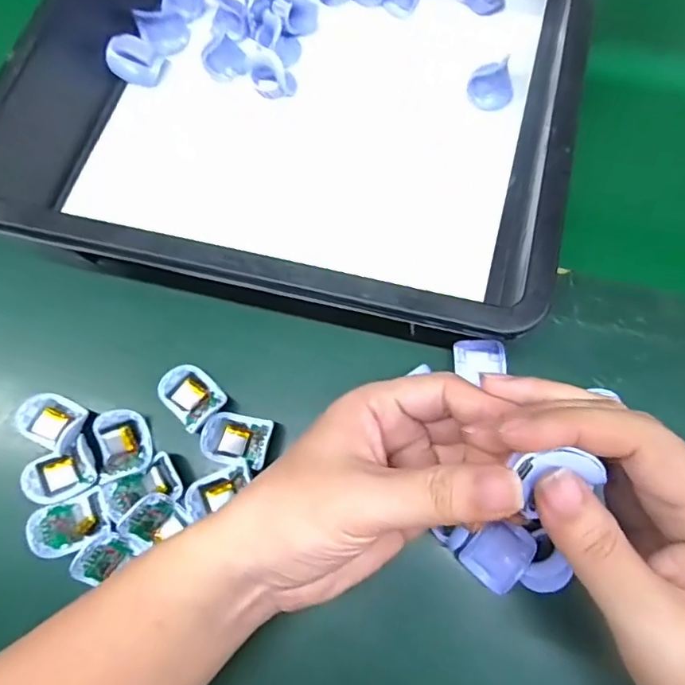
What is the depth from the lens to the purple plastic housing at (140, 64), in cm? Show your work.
Opposite edges: (107, 46), (162, 75)
Actual size across the view ~ 4.8 cm
Size in pixels = sqrt((162 - 107)**2 + (75 - 46)**2) = 62 px
Focal length ~ 520 px
Depth = focal length * actual size / size in pixels = 520 * 4.8 / 62 = 40.3 cm
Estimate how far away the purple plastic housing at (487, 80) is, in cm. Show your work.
Opposite edges: (490, 62), (490, 111)
Actual size across the view ~ 3.7 cm
Size in pixels = 111 - 62 = 49 px
Depth = focal length * actual size / size in pixels = 520 * 3.7 / 49 = 39.3 cm
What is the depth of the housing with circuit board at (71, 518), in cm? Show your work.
Opposite edges: (26, 542), (103, 511)
Actual size across the view ~ 4.9 cm
Size in pixels = sqrt((103 - 26)**2 + (542 - 511)**2) = 83 px
Depth = focal length * actual size / size in pixels = 520 * 4.9 / 83 = 30.7 cm
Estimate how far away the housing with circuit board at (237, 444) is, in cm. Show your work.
Opposite edges: (201, 431), (269, 447)
Actual size across the view ~ 4.3 cm
Size in pixels = sqrt((269 - 201)**2 + (447 - 431)**2) = 70 px
Depth = focal length * actual size / size in pixels = 520 * 4.3 / 70 = 31.9 cm
